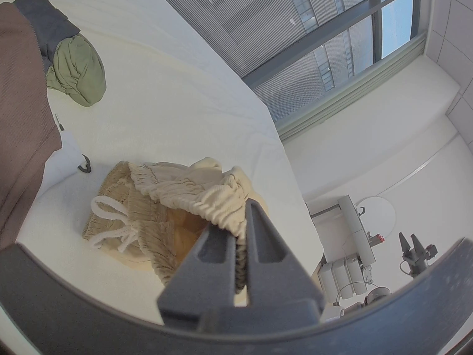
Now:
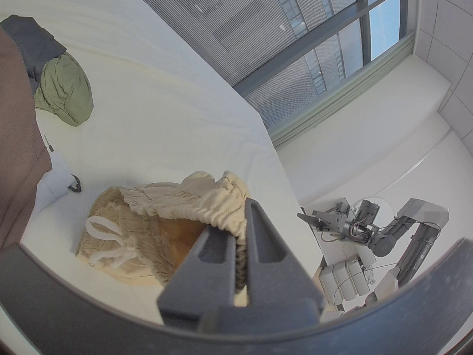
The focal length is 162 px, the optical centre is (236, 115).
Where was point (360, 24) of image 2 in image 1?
[372, 21]
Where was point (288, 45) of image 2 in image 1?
[297, 40]
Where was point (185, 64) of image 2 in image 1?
[195, 53]
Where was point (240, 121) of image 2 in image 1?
[248, 113]
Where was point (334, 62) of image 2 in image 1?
[343, 59]
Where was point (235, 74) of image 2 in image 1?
[243, 66]
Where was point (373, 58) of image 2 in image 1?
[384, 56]
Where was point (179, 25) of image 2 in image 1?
[189, 16]
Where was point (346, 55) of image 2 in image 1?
[355, 52]
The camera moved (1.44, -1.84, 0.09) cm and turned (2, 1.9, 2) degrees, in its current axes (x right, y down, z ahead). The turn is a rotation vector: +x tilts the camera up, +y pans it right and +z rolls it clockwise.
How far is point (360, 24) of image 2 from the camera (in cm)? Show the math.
Match in image 1: (372, 21)
Lens distortion: too large to triangulate
Depth by eye: about 134.2 cm
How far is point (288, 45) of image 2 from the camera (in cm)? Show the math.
Match in image 1: (297, 40)
Lens distortion: too large to triangulate
Depth by eye: about 145.8 cm
